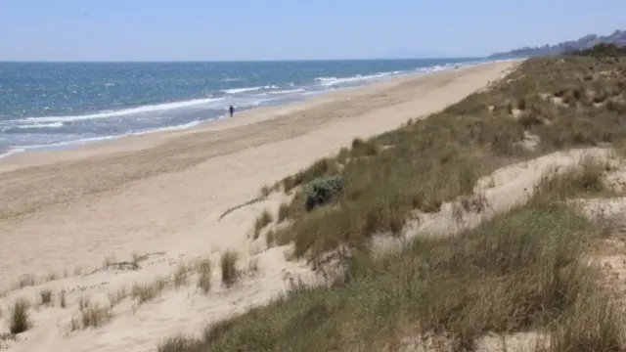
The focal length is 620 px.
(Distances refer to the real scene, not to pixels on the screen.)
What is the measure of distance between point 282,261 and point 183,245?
3.82m

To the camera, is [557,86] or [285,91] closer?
[557,86]

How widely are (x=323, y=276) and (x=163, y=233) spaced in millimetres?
6914

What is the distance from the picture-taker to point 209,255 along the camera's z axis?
9.61m

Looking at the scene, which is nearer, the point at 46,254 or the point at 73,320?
the point at 73,320

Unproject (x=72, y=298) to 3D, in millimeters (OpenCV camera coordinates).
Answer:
(-3108, 1589, 8000)

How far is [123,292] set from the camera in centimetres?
790

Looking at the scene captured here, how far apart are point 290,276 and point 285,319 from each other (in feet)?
8.25

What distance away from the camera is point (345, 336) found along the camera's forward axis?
3.88 meters

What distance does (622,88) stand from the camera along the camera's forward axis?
18750 mm

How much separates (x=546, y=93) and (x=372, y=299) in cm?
1655

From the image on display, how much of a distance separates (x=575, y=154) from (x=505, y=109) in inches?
283

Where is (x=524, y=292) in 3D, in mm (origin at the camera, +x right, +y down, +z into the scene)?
(1347, 743, 3932)

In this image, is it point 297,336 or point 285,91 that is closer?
point 297,336

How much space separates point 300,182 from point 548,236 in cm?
906

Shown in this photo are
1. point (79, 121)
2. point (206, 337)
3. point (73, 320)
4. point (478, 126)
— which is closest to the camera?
point (206, 337)

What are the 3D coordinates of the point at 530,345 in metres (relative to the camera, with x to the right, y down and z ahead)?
(1.22, 0.95, 3.45)

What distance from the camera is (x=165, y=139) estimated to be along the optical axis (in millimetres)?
28734

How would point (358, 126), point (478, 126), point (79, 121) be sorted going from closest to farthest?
point (478, 126), point (358, 126), point (79, 121)

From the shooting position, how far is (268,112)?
40.8 metres

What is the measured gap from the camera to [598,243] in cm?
509

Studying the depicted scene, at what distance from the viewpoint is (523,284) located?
4.01 m

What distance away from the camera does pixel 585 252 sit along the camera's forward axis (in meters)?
4.66
